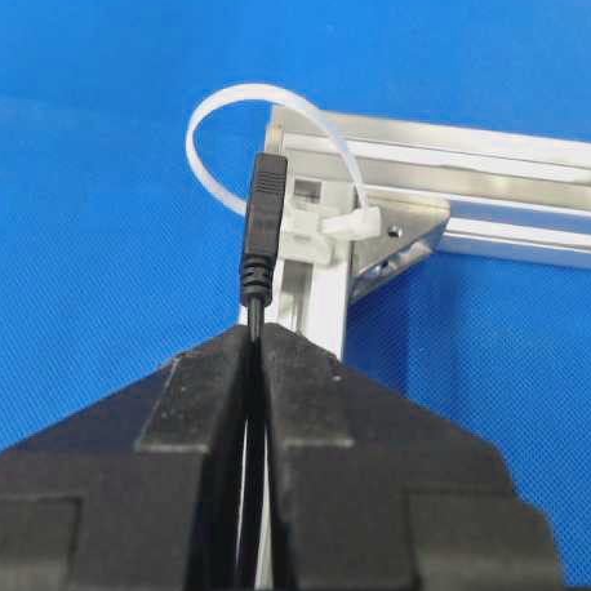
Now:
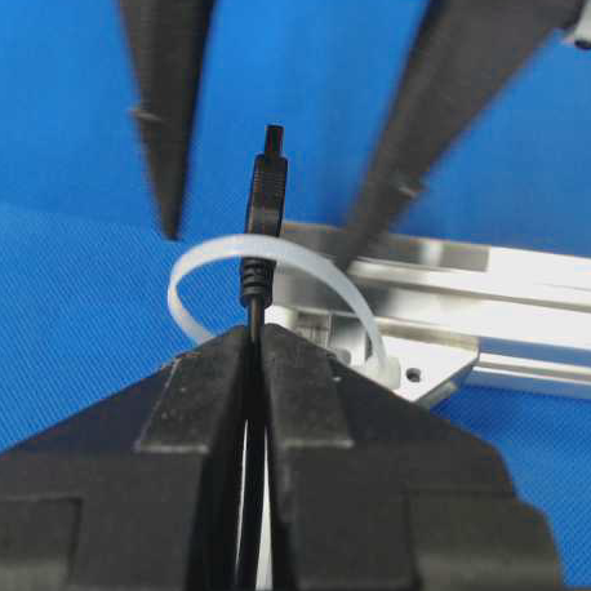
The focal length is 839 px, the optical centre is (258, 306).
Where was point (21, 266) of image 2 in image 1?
[57, 150]
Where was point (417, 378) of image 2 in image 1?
[396, 235]
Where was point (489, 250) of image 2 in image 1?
[463, 132]
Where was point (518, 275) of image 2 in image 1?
[487, 152]
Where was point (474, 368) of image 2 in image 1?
[448, 233]
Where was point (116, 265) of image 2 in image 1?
[140, 150]
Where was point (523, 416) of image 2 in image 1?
[490, 279]
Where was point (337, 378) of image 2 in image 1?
on the gripper
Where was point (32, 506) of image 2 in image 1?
on the gripper
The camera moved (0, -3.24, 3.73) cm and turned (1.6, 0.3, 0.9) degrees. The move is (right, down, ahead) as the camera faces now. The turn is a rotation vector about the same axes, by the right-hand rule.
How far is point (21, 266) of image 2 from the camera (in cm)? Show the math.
Same point in image 1: (57, 150)
Lens distortion: small
Corrected for the turn = (57, 150) rotated by (-1.6, -0.3, -0.9) degrees = (51, 177)
Parallax in y = 177 − 266 = -89 px
Pixels from centre = 177 − 306 = -129 px
Depth = (focal length × move down − pixels from centre × move ahead) / parallax = (839 × (-3.24) − (-129) × 3.73) / (-89) = (-2718.36 − (-481.17)) / (-89) = -2237.19 / (-89) = 25.1 cm
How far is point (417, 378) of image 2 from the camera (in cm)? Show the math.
Same point in image 1: (396, 235)
Lens distortion: small
Corrected for the turn = (396, 235) rotated by (-1.6, -0.3, -0.9) degrees = (390, 256)
Parallax in y = 256 − 378 = -122 px
Pixels from centre = 256 − 306 = -50 px
Depth = (focal length × move down − pixels from centre × move ahead) / parallax = (839 × (-3.24) − (-50) × 3.73) / (-122) = (-2718.36 − (-186.5)) / (-122) = -2531.86 / (-122) = 20.8 cm
